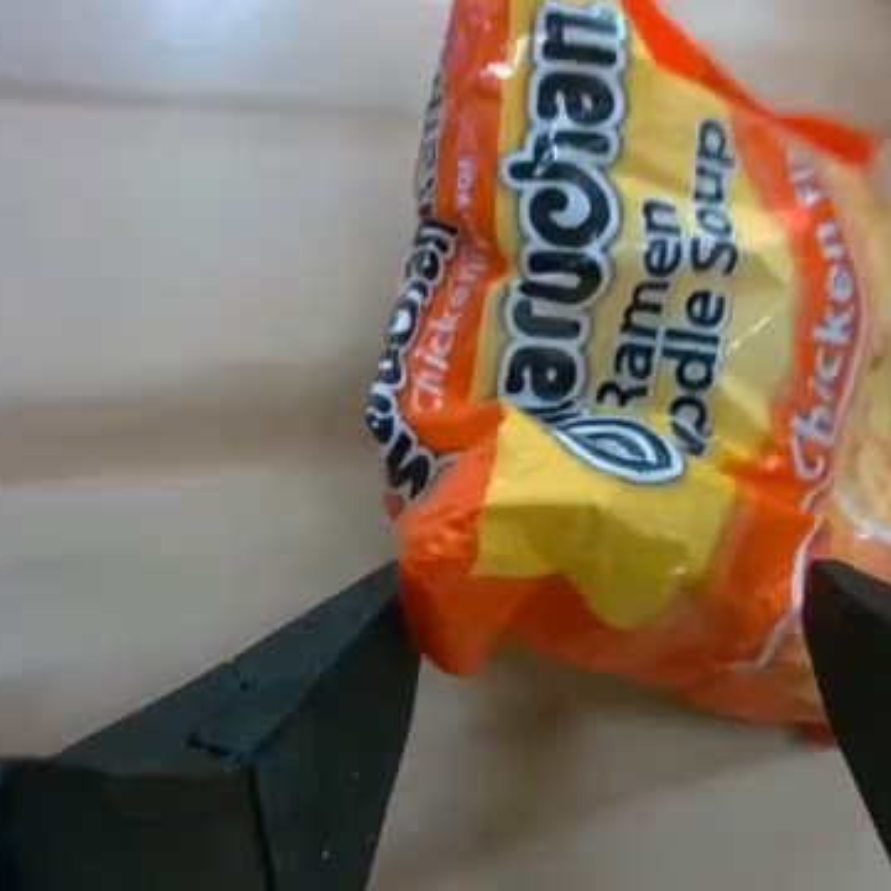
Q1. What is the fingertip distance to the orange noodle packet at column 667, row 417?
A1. 2.5 cm

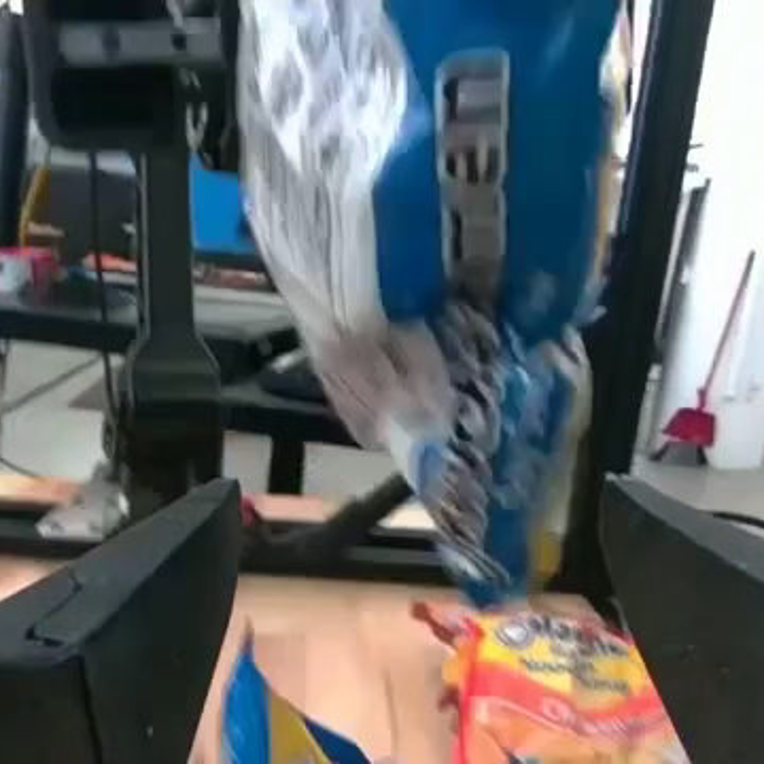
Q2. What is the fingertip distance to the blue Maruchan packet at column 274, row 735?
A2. 9.1 cm

